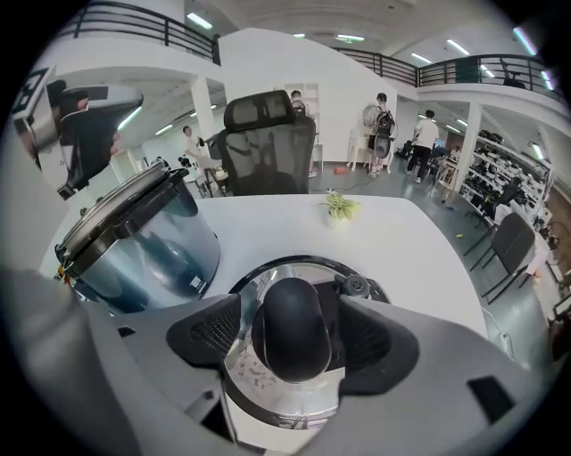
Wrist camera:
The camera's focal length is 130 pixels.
[INFO] depth to the spot at (273, 116): 0.5 m
[INFO] lens-to-spot at (380, 182) distance: 2.4 m
[INFO] the spot at (330, 239) camera range: 0.3 m
[INFO] depth at the spot at (216, 173): 1.8 m
[INFO] the spot at (374, 192) distance from viewpoint: 2.1 m
[INFO] camera-to-spot at (202, 190) distance: 2.4 m
